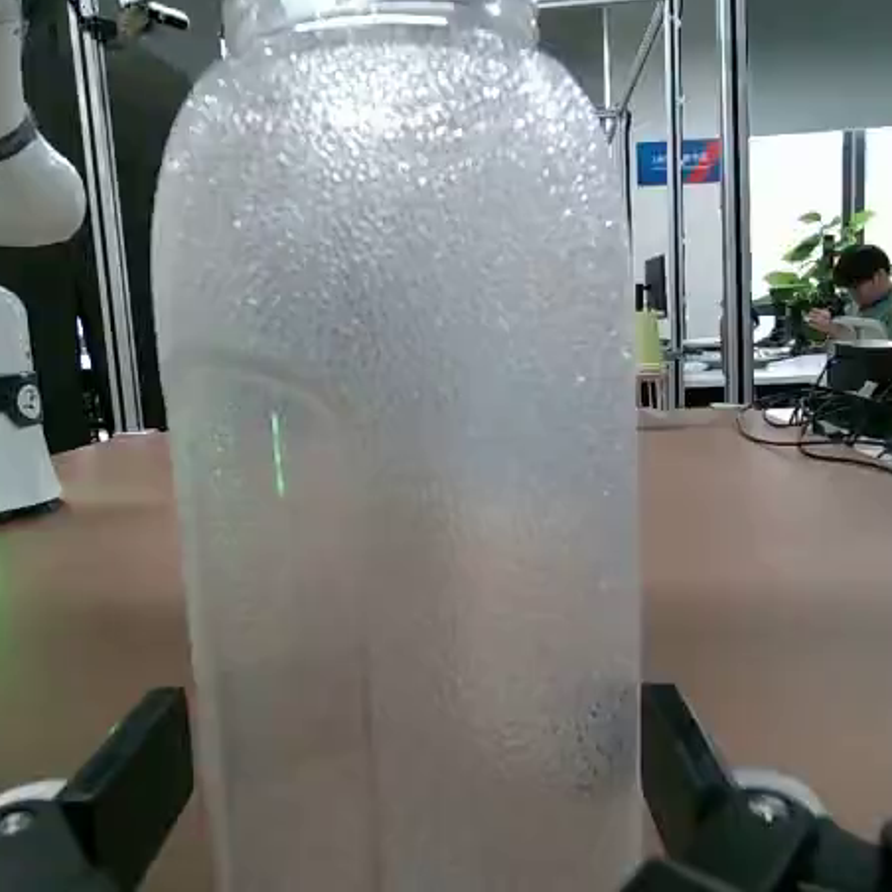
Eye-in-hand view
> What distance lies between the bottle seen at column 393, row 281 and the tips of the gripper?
roughly 3.4 in
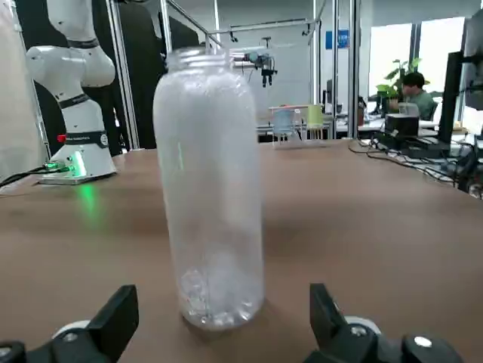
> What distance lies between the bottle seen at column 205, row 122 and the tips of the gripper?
roughly 4.8 in
